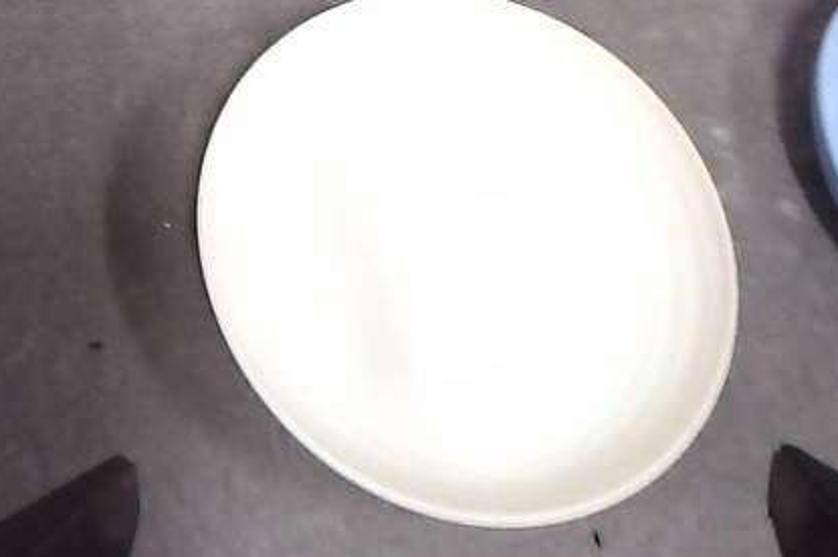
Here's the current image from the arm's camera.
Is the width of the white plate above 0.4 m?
no
